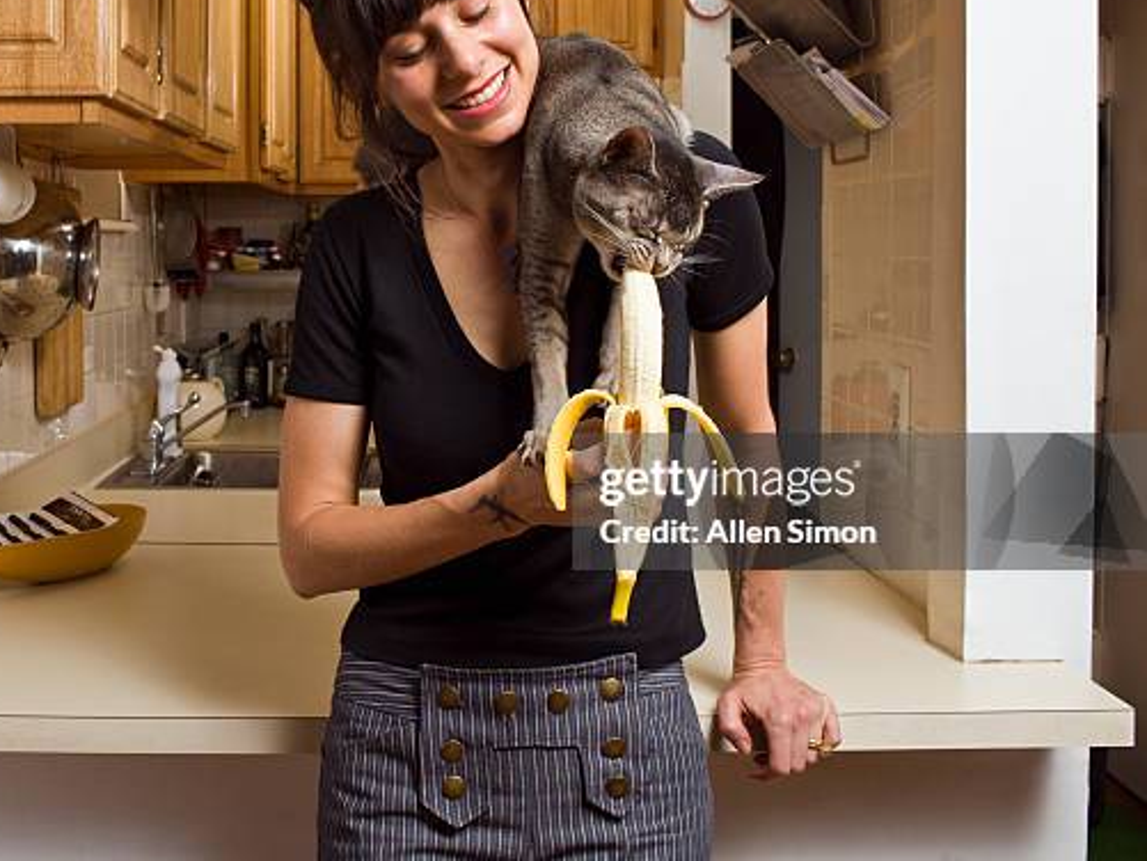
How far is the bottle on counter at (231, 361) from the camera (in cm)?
377.7
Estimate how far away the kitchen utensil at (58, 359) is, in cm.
240.7
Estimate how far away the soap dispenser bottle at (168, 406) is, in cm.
299.0
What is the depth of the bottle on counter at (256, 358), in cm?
381.2
